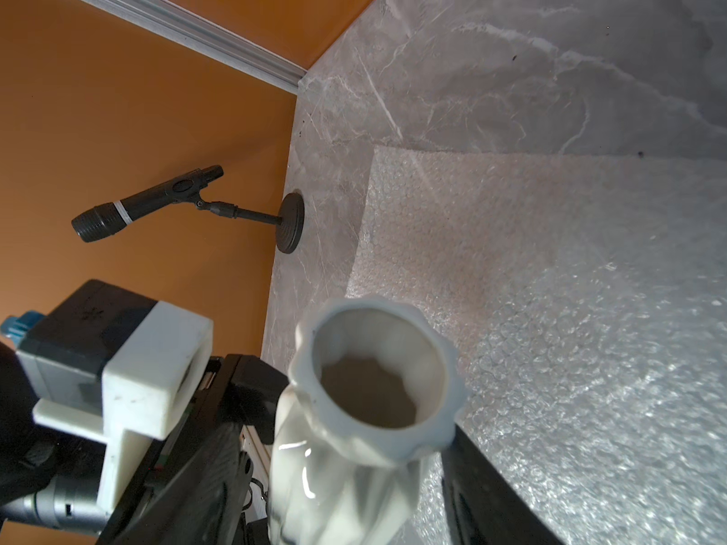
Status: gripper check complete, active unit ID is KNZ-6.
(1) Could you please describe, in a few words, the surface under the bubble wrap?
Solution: A grey marble-patterned surface
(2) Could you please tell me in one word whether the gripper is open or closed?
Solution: Open
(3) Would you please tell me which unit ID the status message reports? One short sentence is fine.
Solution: The reported unit ID is KNZ-6.
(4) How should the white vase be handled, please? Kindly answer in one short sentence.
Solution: Grip it gently but securely, as it looks breakable.
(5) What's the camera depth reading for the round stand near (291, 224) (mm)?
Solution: The camera depth at the round stand near (291, 224) is 571 mm.
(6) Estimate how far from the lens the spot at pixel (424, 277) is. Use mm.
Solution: Looking through the camera, the spot at pixel (424, 277) is about 304 mm away.
